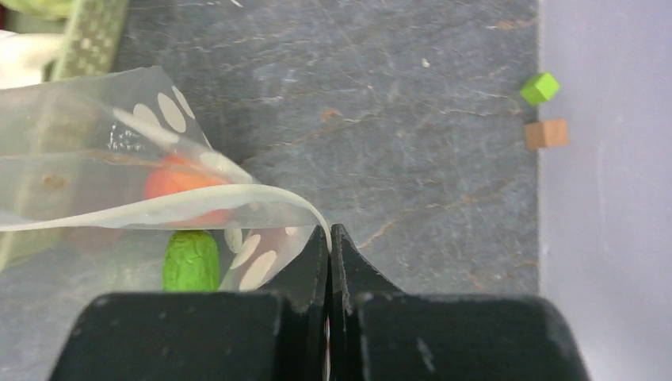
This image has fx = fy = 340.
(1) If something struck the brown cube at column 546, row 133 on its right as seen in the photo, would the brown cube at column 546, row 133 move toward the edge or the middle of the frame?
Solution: The middle
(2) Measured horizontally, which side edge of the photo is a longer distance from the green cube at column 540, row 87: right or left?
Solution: Left
